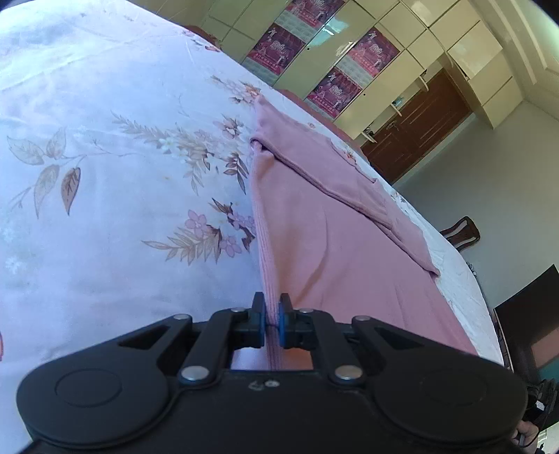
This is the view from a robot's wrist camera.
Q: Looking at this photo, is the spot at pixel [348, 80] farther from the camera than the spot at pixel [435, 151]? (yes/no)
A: no
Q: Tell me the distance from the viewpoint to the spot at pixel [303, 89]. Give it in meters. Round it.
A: 2.3 m
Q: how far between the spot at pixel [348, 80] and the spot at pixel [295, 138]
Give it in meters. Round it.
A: 2.4 m
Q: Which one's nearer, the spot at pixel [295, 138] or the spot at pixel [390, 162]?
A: the spot at pixel [295, 138]
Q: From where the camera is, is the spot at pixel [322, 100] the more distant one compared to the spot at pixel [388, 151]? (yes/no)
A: no
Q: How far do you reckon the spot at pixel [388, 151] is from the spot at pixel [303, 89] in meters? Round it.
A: 1.6 m
